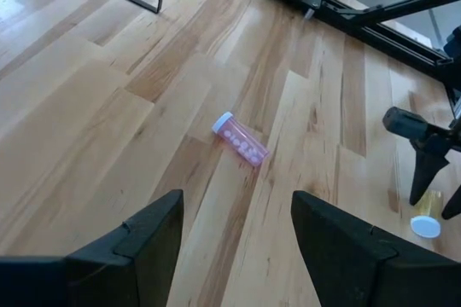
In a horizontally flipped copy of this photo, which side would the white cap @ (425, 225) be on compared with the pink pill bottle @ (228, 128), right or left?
left
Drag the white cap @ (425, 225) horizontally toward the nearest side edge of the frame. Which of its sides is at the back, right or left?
left
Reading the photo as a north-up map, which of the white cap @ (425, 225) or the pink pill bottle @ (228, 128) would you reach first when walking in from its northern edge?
the pink pill bottle
